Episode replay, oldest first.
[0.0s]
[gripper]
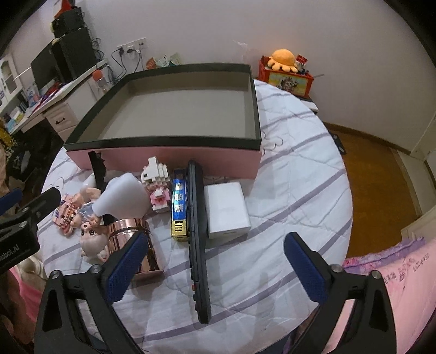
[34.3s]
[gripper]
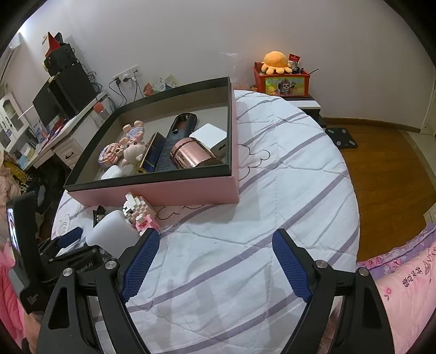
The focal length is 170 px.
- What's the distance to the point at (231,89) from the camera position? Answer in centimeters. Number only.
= 23
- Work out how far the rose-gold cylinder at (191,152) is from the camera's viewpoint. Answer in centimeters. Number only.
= 18
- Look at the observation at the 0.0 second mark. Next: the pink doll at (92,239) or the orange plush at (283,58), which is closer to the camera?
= pink doll
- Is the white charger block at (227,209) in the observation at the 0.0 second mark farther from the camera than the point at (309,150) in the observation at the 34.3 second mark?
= no
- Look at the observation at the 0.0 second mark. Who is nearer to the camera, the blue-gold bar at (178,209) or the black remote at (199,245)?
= black remote
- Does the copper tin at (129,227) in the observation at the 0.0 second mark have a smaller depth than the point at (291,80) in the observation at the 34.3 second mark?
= yes
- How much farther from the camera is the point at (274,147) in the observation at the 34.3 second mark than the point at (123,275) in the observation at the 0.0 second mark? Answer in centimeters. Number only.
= 14
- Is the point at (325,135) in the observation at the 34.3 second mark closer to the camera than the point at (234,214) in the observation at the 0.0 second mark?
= no
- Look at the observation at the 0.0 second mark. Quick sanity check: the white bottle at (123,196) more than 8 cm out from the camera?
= yes
